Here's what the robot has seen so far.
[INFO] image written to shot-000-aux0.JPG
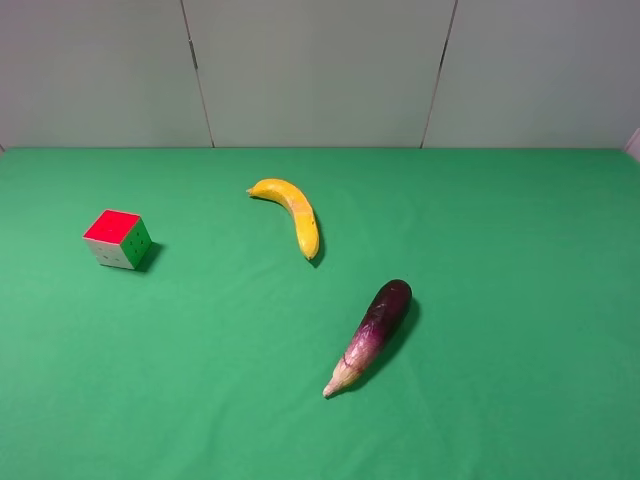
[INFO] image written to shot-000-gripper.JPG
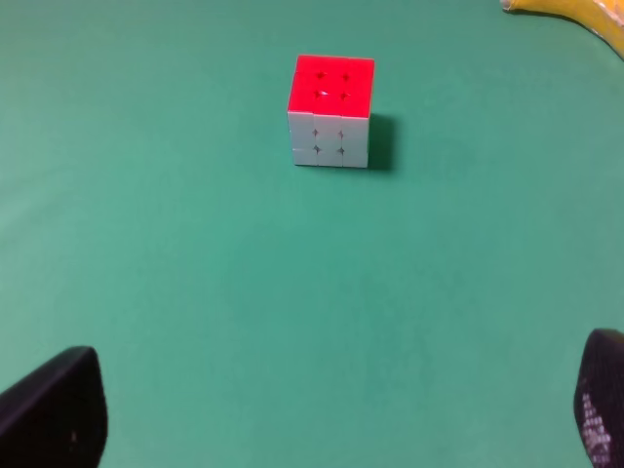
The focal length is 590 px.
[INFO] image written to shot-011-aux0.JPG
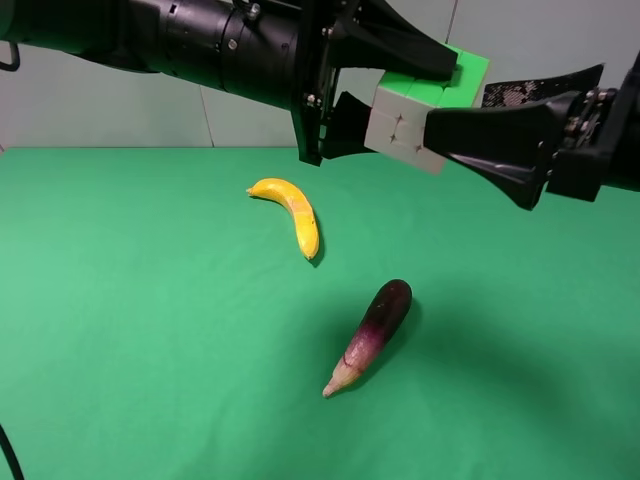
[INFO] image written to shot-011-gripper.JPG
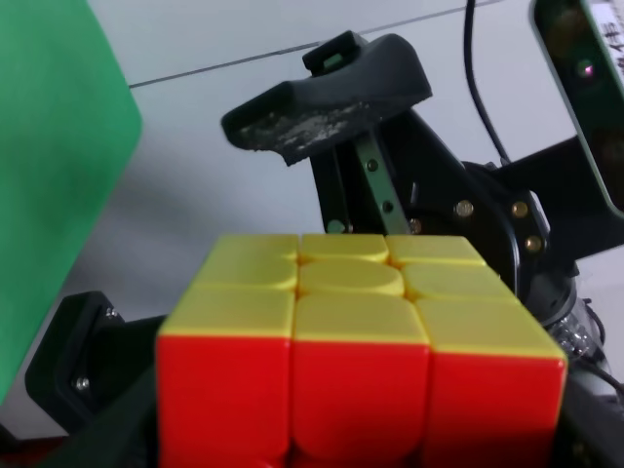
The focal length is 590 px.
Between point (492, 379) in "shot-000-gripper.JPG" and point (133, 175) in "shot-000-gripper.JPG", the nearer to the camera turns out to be point (492, 379) in "shot-000-gripper.JPG".
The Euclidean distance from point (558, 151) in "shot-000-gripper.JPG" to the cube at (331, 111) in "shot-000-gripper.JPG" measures 6.9 in.
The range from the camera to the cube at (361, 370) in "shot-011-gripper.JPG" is 3.1 in.
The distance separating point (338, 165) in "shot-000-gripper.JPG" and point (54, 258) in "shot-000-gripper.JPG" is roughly 8.3 in.
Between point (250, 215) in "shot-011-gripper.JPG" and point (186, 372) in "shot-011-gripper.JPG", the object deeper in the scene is point (250, 215) in "shot-011-gripper.JPG".
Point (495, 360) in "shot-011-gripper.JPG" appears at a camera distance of 3.0 in.
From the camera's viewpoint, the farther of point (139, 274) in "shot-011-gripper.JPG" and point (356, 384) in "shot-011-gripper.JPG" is point (139, 274) in "shot-011-gripper.JPG".
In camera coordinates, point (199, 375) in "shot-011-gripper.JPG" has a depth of 3.1 in.
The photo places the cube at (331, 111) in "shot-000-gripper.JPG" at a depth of 15.6 in.
